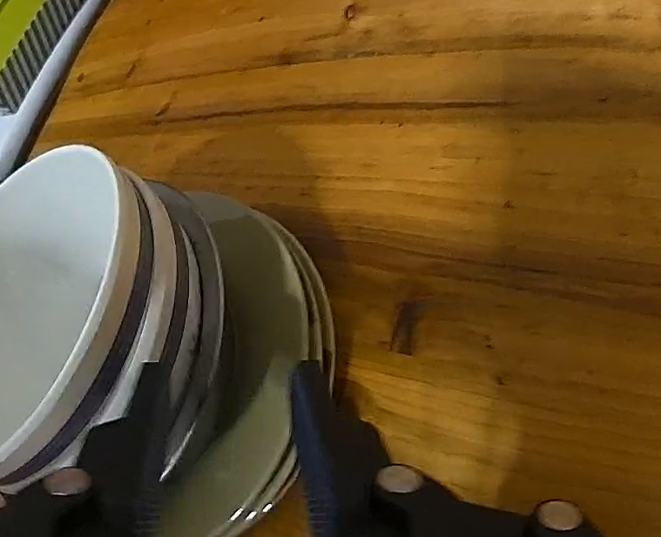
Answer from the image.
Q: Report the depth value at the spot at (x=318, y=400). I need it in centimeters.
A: 10.6 centimeters.
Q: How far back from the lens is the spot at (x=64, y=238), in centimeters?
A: 15.8 centimeters.
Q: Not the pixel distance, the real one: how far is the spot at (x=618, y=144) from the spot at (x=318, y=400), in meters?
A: 0.142 meters.
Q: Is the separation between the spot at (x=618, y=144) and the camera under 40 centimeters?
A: Yes.
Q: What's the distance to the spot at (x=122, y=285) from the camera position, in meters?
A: 0.120 meters.
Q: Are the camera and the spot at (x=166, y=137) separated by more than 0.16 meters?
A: Yes.
